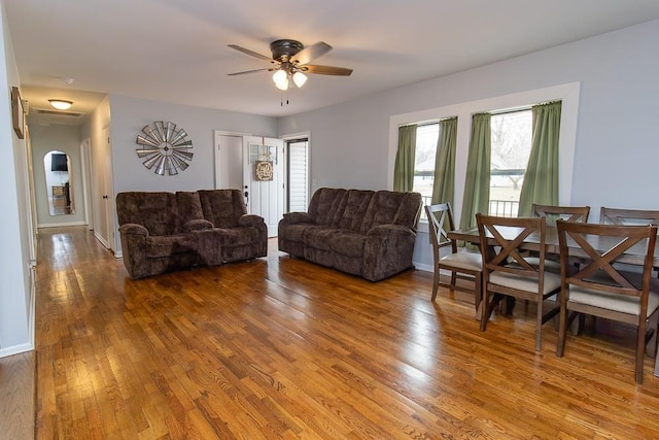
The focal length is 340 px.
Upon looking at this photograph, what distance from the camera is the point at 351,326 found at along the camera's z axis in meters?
2.84

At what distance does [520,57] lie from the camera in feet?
11.6

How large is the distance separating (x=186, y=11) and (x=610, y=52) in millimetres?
3590

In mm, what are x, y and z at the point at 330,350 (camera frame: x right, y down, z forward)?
(4, 946, 2441)

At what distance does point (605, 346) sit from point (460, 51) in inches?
113

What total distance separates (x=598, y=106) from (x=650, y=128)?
1.42 ft

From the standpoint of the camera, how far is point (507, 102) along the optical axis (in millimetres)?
3662

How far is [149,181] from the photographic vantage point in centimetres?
554

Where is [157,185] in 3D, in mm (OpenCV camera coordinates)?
(-2881, -568, 5637)

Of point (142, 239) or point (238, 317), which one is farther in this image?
point (142, 239)

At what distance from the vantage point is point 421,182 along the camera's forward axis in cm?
478

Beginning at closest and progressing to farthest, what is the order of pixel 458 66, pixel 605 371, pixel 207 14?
pixel 605 371, pixel 207 14, pixel 458 66

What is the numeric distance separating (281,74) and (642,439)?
11.0 feet

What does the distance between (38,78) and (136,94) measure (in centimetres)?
112

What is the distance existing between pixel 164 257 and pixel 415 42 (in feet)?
12.3

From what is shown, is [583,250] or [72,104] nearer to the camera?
[583,250]

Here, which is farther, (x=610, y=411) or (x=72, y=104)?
(x=72, y=104)

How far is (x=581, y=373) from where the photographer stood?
2164mm

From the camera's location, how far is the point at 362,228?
4.76 m

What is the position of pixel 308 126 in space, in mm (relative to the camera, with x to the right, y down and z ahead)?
(-402, -1784, 6426)

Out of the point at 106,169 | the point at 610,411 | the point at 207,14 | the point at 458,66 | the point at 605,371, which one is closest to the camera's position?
the point at 610,411

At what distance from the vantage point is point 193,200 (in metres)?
5.06

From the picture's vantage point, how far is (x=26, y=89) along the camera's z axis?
4812 mm
